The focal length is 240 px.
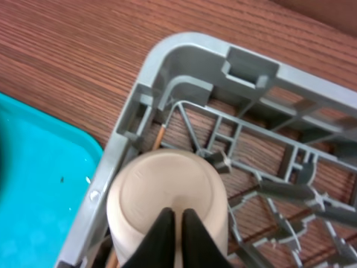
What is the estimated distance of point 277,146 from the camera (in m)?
0.23

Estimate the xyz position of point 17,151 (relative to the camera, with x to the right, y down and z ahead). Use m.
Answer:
(-0.147, 0.015, 0.218)

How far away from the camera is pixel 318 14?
24.7cm

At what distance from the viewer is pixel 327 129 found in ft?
0.55

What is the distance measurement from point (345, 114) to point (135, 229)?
0.15 metres

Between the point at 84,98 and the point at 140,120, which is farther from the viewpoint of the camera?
the point at 84,98

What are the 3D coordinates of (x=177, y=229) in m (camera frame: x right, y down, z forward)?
(0.000, 0.038, 0.096)

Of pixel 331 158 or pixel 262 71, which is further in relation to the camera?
pixel 331 158

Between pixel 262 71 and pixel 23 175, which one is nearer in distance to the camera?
pixel 262 71

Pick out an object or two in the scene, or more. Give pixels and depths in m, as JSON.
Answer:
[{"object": "cup", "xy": [154, 185], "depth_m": 0.111}]

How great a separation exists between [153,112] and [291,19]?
0.639 feet

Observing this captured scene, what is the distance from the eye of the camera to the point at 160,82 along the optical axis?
0.14 metres

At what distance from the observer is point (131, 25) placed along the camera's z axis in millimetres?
246

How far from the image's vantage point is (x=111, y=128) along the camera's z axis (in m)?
0.23

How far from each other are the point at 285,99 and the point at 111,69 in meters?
0.16

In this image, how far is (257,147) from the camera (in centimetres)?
22.6

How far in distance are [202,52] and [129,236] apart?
0.10 m

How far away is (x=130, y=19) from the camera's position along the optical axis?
247 mm
